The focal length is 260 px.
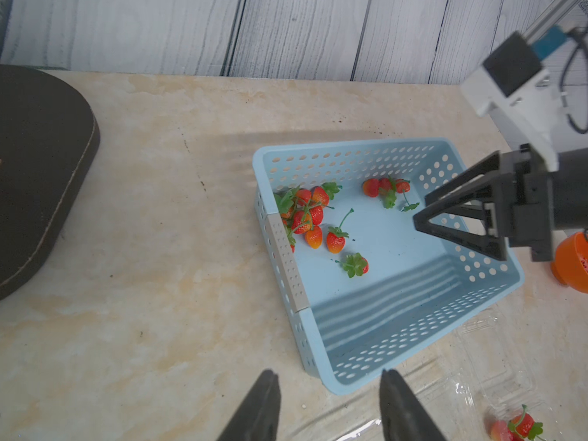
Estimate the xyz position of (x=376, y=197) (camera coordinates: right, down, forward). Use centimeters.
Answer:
(12.2, -3.0, 37.4)

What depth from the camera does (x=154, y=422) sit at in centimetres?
21.2

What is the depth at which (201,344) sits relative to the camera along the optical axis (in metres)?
0.24

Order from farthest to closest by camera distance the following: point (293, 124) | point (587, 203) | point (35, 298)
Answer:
point (293, 124)
point (35, 298)
point (587, 203)

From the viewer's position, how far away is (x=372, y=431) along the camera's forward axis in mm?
251

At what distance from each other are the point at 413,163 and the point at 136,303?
37.3cm

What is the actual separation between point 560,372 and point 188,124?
63.5 cm

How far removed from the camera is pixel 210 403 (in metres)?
0.23

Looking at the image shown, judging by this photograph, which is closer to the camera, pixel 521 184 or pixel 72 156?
pixel 521 184

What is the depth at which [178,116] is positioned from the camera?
0.33 m

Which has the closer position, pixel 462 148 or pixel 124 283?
pixel 124 283

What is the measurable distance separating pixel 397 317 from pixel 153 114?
36.5 centimetres

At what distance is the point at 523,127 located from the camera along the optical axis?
16.3 centimetres

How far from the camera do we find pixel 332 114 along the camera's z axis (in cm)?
42.5

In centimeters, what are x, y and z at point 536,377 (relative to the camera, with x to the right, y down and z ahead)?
(35.7, 21.6, 34.4)

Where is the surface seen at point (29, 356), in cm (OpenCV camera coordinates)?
(-19.1, 9.3, 20.9)

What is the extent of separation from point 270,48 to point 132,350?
380 mm

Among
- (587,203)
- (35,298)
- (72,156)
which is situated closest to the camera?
(587,203)

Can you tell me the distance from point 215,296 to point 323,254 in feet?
0.41

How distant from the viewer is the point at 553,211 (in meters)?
0.16

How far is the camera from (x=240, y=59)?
1.250 ft

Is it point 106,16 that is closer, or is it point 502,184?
point 502,184

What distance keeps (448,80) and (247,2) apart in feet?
1.65
